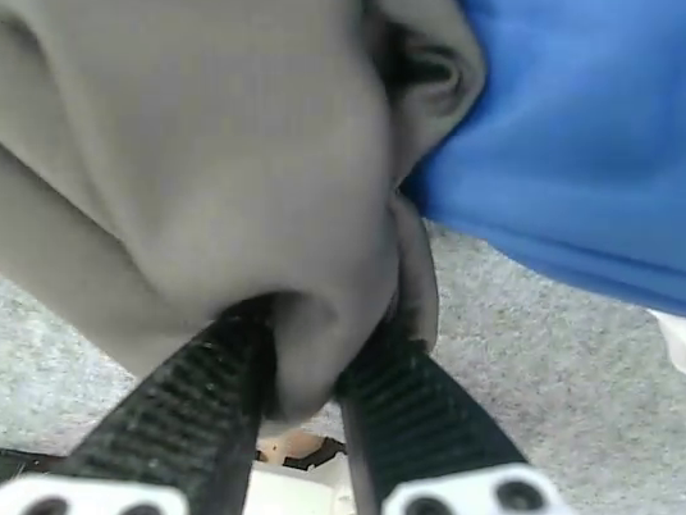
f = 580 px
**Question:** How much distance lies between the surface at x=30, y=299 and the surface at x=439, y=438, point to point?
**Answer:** approximately 142 mm

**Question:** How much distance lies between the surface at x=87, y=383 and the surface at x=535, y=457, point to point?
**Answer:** approximately 155 mm

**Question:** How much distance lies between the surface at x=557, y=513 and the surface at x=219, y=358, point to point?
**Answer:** approximately 61 mm

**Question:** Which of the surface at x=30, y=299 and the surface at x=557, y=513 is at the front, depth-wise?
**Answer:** the surface at x=557, y=513

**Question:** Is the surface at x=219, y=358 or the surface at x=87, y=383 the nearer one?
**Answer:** the surface at x=219, y=358

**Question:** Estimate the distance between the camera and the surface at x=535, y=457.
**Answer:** approximately 207 mm

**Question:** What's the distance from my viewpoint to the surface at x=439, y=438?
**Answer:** approximately 91 mm

